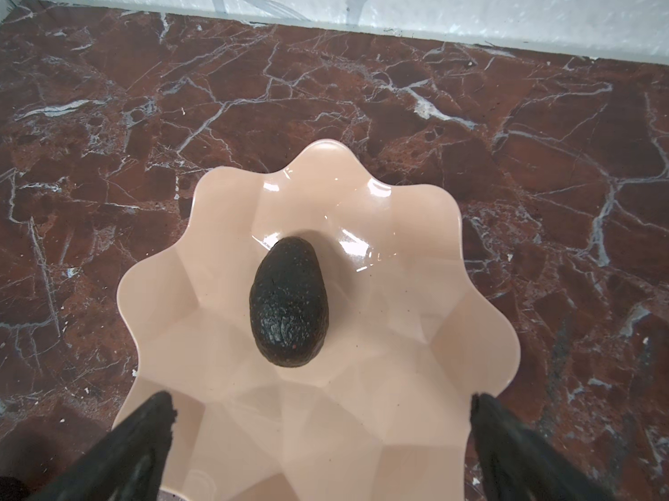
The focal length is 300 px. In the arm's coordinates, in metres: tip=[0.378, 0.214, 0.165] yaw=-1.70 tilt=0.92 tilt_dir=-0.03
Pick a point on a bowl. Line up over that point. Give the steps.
Bowl: pixel (350, 427)
Going straight down, the gripper lands at: (340, 396)
Offset right in the picture ≈ 0.006 m
Offset up in the picture ≈ -0.018 m
Picture right, in the arm's axes = (cos(yaw), sin(yaw)) = (cos(-1.70), sin(-1.70)) = (-0.129, -0.992)
Picture up, in the arm's axes = (-sin(yaw), cos(yaw)) = (0.992, -0.129)
Move = offset right * picture right + offset up * picture up = 0.006 * (-0.129, -0.992) + (-0.018) * (0.992, -0.129) = (-0.019, -0.004) m
Goal = tip + move = (0.378, 0.214) + (-0.019, -0.004) = (0.359, 0.210) m
Distance to move = sqrt((-0.019)^2 + (-0.004)^2) = 0.019 m
Lined up to begin with (within 0.02 m)? 0.019 < 0.02, so yes
